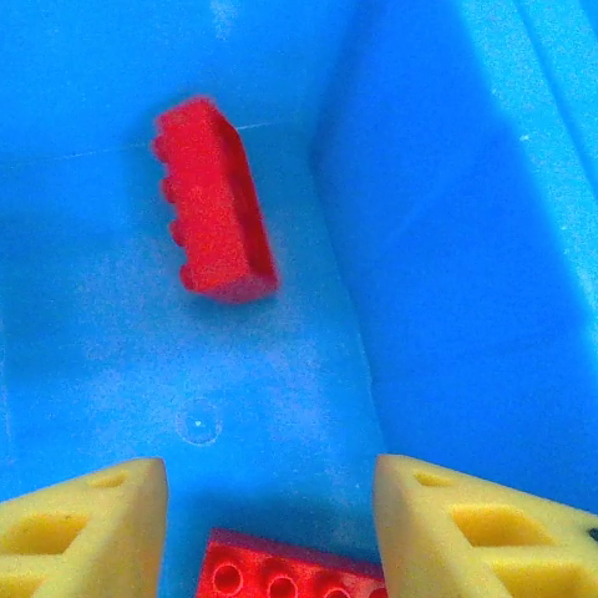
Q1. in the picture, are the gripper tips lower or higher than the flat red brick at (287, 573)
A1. The gripper tips are higher in the picture.

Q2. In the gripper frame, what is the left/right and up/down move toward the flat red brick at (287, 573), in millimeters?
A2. Shift 6 mm right and 62 mm down.

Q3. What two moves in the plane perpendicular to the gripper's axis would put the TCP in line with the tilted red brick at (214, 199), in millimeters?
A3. Go 17 mm left and 33 mm up.

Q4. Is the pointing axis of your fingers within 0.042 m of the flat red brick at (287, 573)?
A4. no

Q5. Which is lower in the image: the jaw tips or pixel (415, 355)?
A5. The jaw tips are lower in the image.

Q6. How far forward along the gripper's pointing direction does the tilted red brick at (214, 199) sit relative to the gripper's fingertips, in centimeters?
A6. About 8.8 cm along the axis.

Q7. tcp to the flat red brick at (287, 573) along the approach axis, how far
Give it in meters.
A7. Close to 0.025 m.

